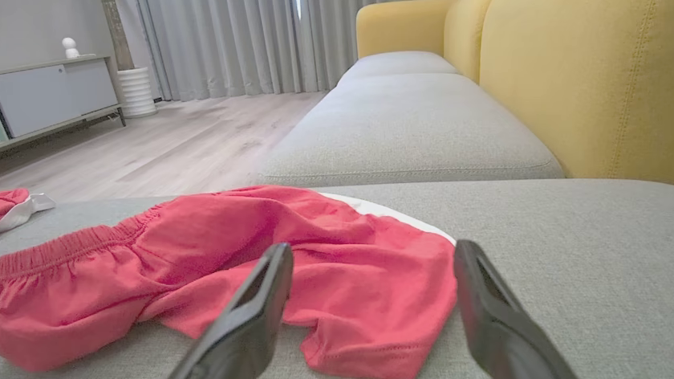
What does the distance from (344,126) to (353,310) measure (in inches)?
24.46

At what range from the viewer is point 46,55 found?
9.257ft

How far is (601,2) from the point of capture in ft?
1.940

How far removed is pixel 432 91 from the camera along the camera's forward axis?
1.134 meters

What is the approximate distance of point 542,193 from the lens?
1.384ft

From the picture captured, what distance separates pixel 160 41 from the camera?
3.844 metres

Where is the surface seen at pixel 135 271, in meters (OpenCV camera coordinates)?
(-0.130, 0.053, 0.260)

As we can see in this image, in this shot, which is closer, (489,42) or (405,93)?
(405,93)

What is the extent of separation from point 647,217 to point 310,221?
0.322 metres

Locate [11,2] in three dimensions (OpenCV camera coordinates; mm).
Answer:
(-1994, -1148, 2587)

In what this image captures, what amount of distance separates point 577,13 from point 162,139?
7.868 ft

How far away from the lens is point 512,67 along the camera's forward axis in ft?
3.496

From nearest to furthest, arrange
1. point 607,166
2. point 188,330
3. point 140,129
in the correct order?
1. point 188,330
2. point 607,166
3. point 140,129

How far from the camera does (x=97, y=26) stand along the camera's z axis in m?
3.289

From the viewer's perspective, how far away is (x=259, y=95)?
3875mm

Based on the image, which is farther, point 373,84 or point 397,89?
point 373,84

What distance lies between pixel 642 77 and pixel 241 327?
65.0 cm

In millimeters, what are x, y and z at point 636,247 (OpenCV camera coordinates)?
(247, 47, 303)

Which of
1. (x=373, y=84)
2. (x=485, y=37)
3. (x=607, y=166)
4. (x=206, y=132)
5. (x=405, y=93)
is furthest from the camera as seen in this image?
(x=206, y=132)

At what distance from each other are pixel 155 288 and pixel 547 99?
79.3 cm

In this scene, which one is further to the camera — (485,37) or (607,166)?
(485,37)

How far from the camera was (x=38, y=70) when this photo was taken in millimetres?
2333

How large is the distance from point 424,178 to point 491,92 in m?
0.833
